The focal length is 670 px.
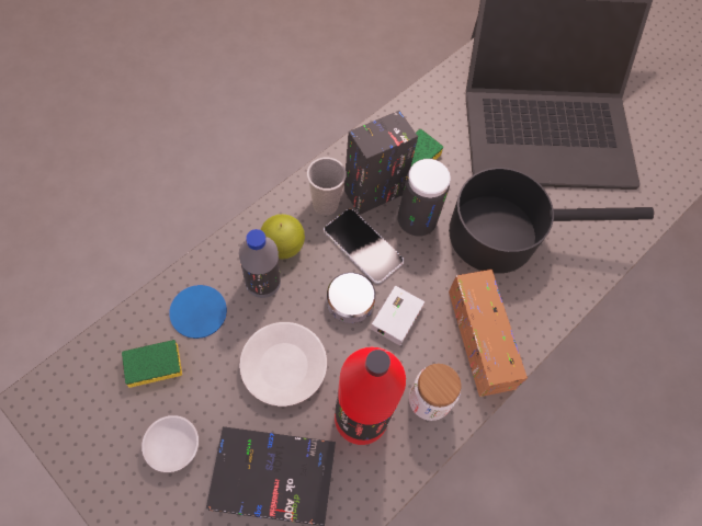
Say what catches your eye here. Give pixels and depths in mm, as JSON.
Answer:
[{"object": "laptop", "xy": [554, 90], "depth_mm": 1378}, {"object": "bowl", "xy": [170, 444], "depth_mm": 1052}, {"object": "plate", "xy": [283, 364], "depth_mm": 1117}, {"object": "sponge", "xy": [151, 363], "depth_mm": 1085}]

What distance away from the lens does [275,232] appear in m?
1.146

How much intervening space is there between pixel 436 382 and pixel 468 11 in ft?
6.812

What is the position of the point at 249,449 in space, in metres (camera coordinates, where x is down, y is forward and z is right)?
(0.289, 1.030, -0.157)

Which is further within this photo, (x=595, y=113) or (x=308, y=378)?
(x=595, y=113)

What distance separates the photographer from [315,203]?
3.989 feet

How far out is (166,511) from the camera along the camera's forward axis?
101.3 cm

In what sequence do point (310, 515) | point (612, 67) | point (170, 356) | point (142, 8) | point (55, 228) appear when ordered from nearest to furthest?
point (310, 515), point (170, 356), point (612, 67), point (55, 228), point (142, 8)

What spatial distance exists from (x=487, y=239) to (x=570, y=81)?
1.325ft

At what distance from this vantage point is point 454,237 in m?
1.208

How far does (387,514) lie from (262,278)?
42.0 centimetres

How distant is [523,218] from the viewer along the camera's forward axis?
1263 millimetres

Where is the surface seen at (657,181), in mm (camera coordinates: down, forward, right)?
(-162, 1321, 607)

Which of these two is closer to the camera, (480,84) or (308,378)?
(308,378)

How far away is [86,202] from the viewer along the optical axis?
2218mm

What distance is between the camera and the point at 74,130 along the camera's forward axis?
2.337 meters

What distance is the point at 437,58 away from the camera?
2566mm

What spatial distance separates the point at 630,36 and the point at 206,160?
1453mm
